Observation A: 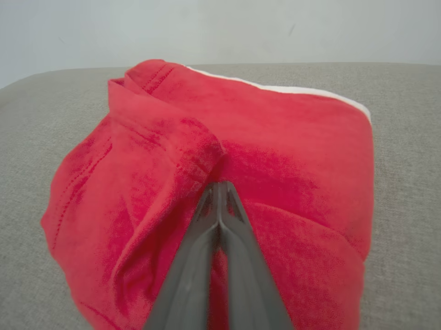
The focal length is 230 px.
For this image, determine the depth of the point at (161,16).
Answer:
approximately 481 mm
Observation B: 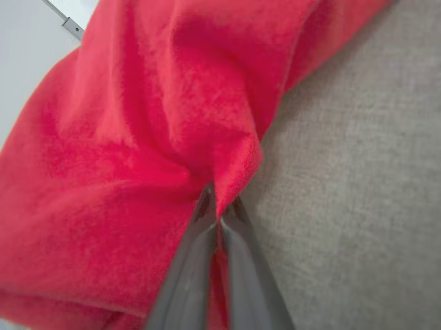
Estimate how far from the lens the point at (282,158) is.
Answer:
approximately 94 mm
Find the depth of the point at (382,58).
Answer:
approximately 80 mm
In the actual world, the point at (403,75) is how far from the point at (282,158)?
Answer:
approximately 48 mm
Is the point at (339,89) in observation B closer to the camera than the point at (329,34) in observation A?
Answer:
yes
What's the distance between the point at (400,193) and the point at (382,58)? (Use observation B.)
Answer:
approximately 50 mm
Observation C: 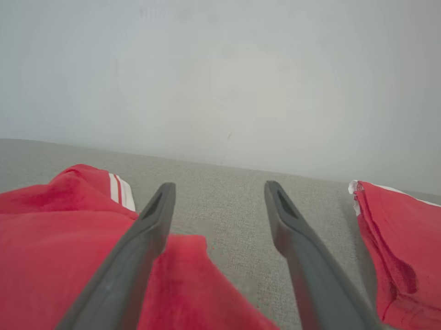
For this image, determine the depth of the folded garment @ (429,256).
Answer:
approximately 168 mm
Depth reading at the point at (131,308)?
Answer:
approximately 62 mm
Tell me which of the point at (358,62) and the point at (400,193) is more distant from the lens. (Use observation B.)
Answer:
the point at (358,62)
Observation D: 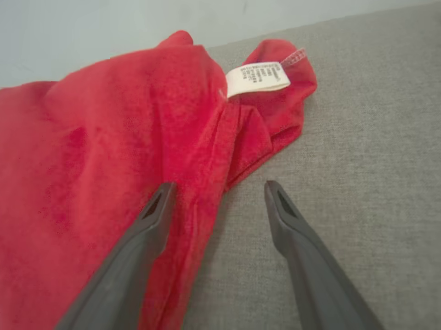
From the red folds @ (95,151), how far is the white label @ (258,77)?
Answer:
approximately 90 mm
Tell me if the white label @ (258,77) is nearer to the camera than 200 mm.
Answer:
yes
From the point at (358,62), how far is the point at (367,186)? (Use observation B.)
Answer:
approximately 51 mm
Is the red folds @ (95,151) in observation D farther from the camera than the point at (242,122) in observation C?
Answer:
no
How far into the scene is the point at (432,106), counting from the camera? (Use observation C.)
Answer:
approximately 406 mm
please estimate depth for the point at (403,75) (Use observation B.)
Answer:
approximately 72 mm
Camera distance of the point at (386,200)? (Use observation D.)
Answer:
approximately 104 mm
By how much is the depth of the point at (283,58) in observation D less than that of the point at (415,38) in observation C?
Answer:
236 mm
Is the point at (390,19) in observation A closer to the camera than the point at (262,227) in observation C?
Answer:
no
